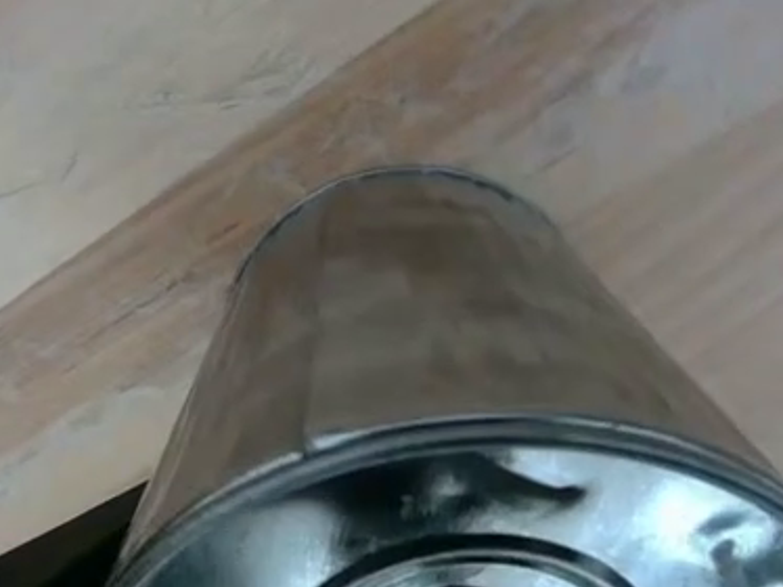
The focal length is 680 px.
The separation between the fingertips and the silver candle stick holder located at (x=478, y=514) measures 4.9 cm.
